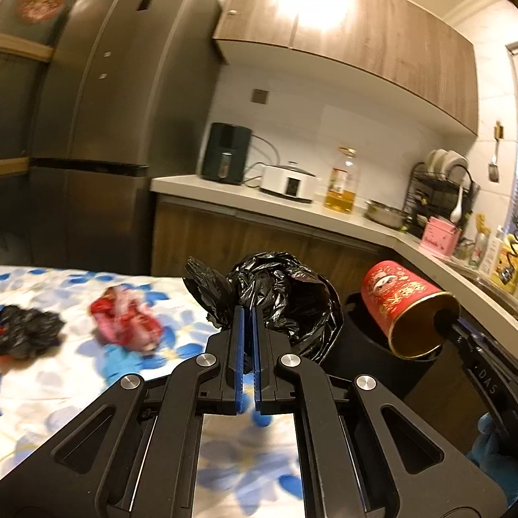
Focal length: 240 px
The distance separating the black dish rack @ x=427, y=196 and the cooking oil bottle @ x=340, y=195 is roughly 61.7 centimeters.
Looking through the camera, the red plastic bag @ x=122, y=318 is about 26.3 centimeters away.
